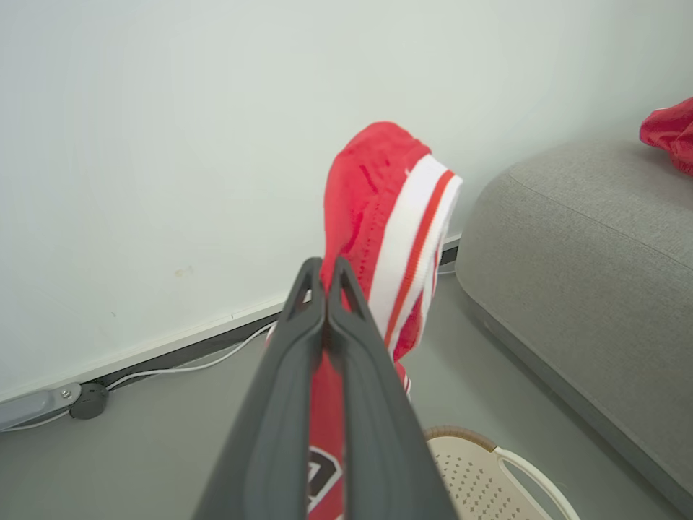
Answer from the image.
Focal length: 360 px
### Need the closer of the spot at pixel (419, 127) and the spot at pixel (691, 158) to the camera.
spot at pixel (691, 158)

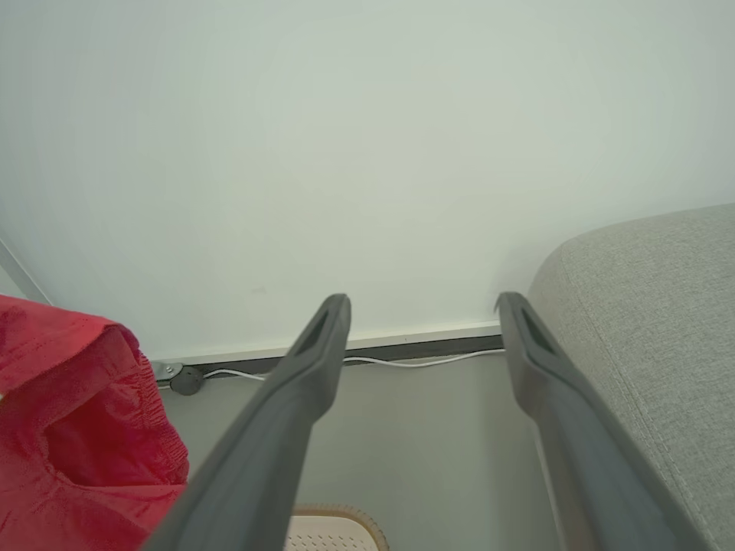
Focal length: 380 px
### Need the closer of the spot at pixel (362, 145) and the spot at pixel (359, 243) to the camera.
spot at pixel (362, 145)

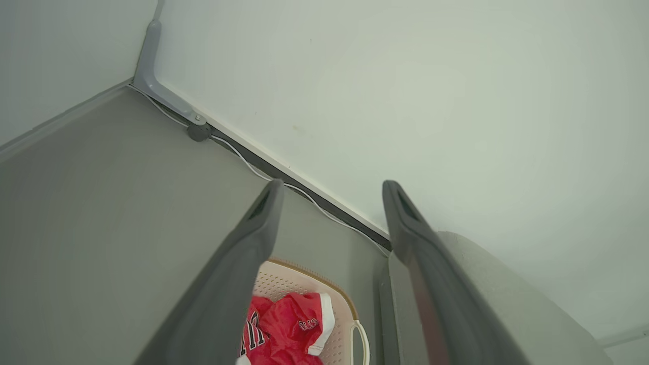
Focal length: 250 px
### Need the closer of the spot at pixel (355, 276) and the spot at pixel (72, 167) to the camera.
spot at pixel (72, 167)

